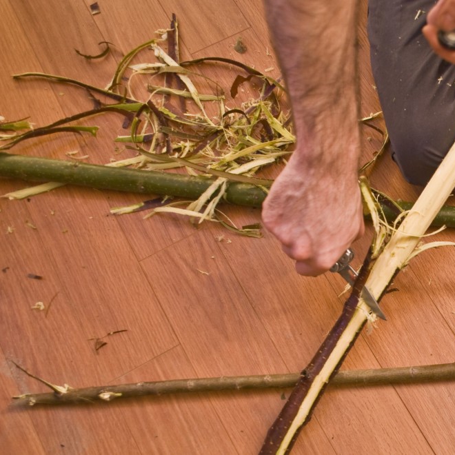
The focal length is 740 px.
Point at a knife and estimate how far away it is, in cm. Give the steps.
Location: (351, 278)
Edge pixels: (339, 258), (384, 320)
Size in pixels = sqrt((384 - 339)^2 + (320 - 258)^2) = 77 px
Actual size ≈ 8.0 cm
Distance from the camera = focal length * actual size / size in pixels = 740 * 8.0 / 77 = 76.9 cm
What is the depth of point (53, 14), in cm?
96.7
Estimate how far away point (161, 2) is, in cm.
97.6
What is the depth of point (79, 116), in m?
0.897
